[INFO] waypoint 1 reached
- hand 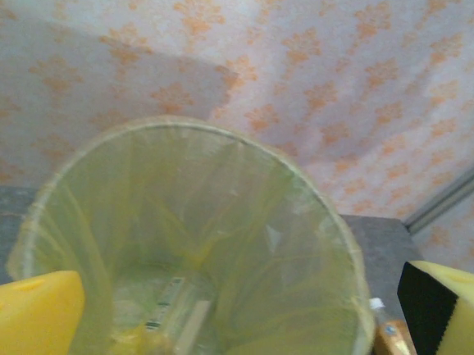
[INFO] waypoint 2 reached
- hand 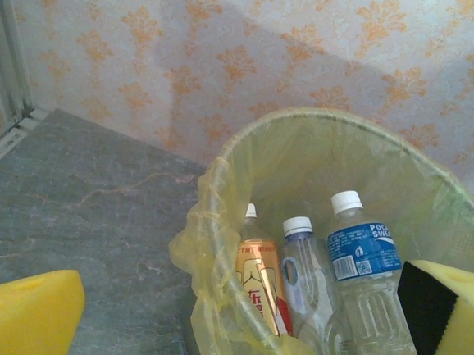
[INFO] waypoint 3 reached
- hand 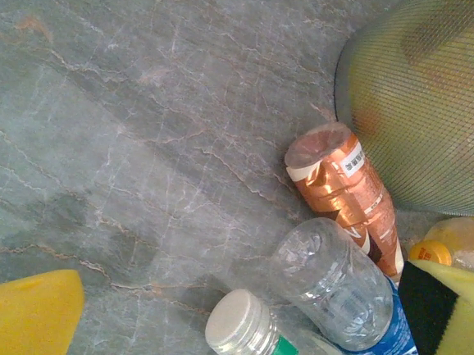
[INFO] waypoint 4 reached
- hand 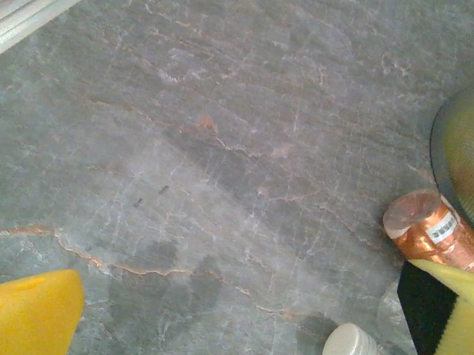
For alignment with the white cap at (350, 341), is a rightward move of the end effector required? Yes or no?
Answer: Yes
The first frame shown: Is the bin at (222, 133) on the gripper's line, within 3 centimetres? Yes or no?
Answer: No
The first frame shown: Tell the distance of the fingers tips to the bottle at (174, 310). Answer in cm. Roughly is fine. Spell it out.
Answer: Thirty-eight centimetres
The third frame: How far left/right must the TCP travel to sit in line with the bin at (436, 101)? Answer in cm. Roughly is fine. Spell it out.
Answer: Fifteen centimetres right
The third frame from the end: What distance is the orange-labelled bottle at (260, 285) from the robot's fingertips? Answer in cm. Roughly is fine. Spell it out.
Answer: Twenty-four centimetres
